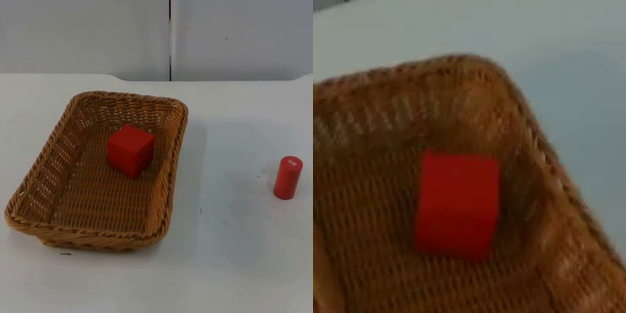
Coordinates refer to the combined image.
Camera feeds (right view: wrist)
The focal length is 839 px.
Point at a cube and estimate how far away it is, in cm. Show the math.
Pixel: (456, 203)
Opposite edges: (453, 257), (463, 154)
Size in the image = √((463 - 453)² + (257 - 154)²) = 103 px
True size ≈ 6.6 cm
Distance = focal length × true size / size in the image = 839 × 6.6 / 103 = 53.8 cm
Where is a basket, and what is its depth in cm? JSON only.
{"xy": [319, 267], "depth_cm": 51.6}
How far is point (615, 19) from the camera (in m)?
0.739
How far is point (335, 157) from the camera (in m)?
0.604
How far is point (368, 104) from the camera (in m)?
0.593
